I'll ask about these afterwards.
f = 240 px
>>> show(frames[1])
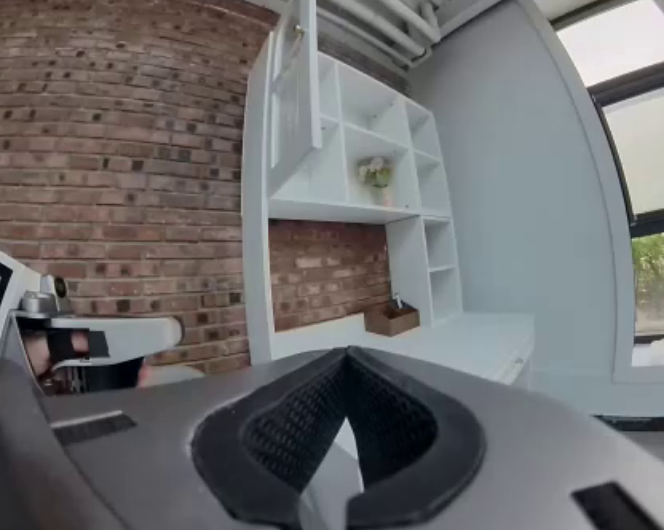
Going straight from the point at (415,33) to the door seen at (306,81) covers 1734mm.
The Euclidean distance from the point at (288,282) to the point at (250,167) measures 476mm.
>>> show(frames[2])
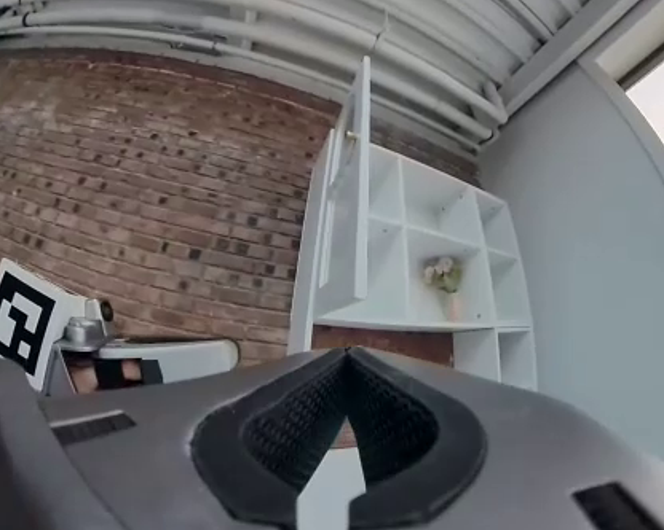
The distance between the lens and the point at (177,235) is 817mm.
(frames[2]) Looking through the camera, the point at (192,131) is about 926mm away.
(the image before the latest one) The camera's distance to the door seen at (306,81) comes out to 384mm.
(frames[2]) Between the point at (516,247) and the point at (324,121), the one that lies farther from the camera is the point at (324,121).
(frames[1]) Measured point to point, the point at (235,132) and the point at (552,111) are 1666mm apart.
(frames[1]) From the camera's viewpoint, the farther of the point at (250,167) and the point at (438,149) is the point at (438,149).
